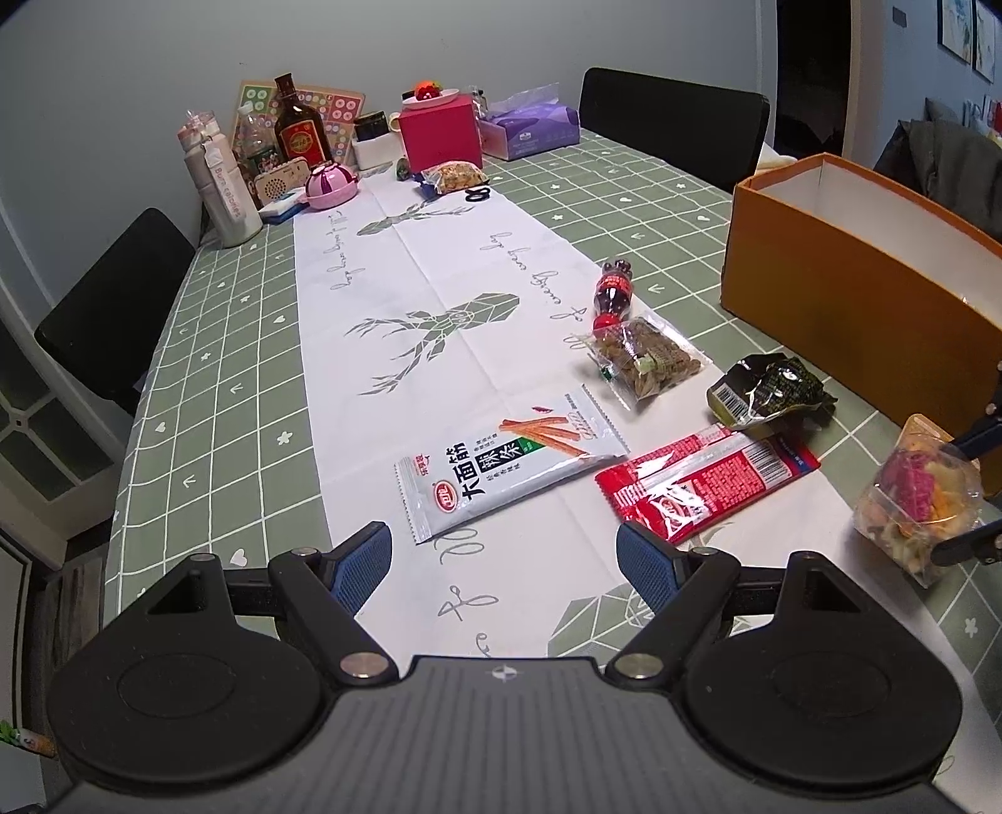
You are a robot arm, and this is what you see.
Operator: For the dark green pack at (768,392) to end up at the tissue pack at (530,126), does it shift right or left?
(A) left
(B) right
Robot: (A)
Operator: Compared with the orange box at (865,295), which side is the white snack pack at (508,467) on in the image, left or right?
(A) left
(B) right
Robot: (A)
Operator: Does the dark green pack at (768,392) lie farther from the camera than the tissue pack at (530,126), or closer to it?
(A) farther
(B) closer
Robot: (B)
